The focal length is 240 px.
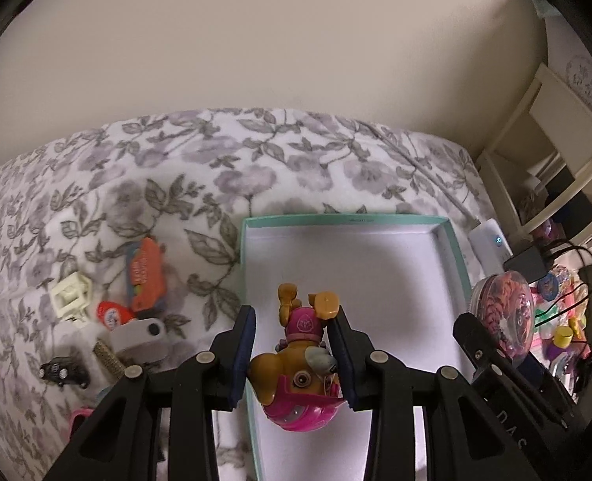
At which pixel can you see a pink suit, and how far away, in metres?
(300, 368), 0.083 metres

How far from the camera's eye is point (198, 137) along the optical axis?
29.1 centimetres

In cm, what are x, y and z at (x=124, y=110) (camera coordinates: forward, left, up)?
(30.5, 30.4, 24.0)

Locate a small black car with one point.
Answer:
(64, 372)

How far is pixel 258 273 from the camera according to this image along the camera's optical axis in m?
0.215

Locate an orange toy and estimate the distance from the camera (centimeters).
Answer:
[147,273], 18.4 centimeters

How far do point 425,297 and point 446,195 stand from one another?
16.8 cm

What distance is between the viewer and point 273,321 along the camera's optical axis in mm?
197

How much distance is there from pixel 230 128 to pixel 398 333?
324 millimetres

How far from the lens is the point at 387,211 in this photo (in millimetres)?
268

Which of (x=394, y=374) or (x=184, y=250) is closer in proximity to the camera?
(x=394, y=374)

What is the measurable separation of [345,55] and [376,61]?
0.164 feet

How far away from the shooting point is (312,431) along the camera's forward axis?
15.5 cm

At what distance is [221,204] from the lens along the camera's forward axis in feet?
0.809

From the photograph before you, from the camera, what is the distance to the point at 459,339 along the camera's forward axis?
112 millimetres

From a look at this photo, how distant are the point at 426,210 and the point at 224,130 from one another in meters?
0.288

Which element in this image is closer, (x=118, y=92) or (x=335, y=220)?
(x=335, y=220)

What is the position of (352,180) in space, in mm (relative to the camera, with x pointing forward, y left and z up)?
(281, -69, 73)

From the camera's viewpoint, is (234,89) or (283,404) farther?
(234,89)

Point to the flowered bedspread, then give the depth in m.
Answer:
(211, 169), 0.266 m

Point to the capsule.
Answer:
(506, 311)

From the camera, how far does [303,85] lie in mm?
317
